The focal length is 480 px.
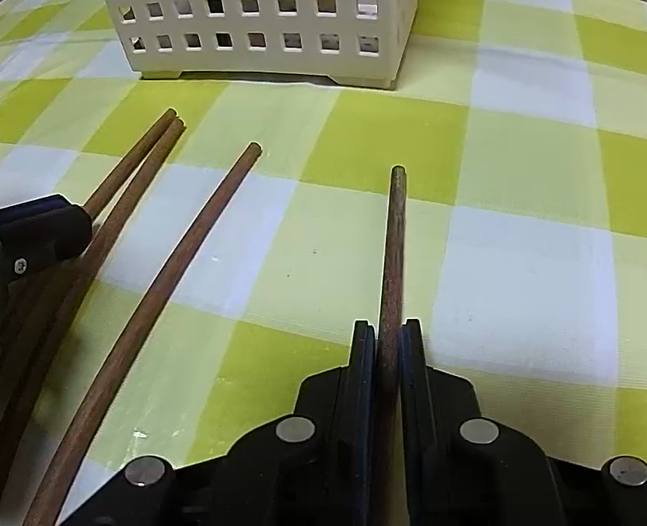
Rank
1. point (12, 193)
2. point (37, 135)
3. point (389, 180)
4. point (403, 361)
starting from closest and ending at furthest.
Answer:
point (403, 361)
point (389, 180)
point (12, 193)
point (37, 135)

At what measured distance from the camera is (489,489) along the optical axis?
0.225ft

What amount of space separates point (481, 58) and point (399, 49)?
5.0cm

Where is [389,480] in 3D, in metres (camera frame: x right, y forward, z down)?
(0.015, 0.113, 0.056)

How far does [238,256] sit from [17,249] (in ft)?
0.250

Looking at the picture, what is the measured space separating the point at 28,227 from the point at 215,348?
0.075 meters

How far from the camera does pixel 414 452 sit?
0.081m

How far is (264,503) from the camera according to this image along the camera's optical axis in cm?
6.6

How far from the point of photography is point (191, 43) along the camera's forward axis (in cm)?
20.5

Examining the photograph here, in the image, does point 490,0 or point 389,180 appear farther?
point 490,0

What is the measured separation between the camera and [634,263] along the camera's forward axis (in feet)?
0.448

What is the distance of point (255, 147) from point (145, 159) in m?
0.049

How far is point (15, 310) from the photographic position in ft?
0.508

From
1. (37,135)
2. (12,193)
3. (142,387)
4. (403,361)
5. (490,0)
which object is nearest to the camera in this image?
(403,361)

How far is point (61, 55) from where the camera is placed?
0.272 metres

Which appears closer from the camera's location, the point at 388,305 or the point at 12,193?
the point at 388,305

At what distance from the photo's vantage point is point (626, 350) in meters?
0.121

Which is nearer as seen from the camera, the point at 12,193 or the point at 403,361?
the point at 403,361

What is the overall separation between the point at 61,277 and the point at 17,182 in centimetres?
7.9

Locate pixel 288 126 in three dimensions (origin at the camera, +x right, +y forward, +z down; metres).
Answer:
(-0.015, 0.194, -0.056)

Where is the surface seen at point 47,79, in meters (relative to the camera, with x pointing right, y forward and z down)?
(-0.181, 0.254, -0.110)

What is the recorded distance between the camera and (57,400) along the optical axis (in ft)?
0.441
